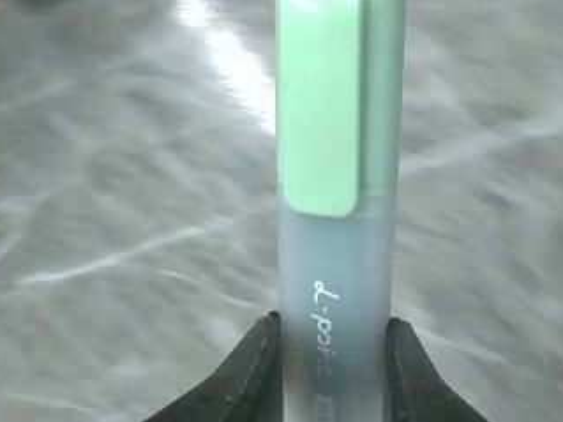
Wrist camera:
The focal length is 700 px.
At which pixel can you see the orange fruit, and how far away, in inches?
There isn't an orange fruit in this view.
How far back from the lens is the spot at (189, 142), in inches? A rough figure will do. Tell me briefly.
Estimated at 12 inches.
Distance from the spot at (67, 97) to the spot at (302, 368), in inches? A rough figure will do. Tell me briefly.
~9 inches
If you measured from the camera, would the spot at (92, 382) or the frosted barrel be closer? Tell me briefly.
The frosted barrel, by the look of it.
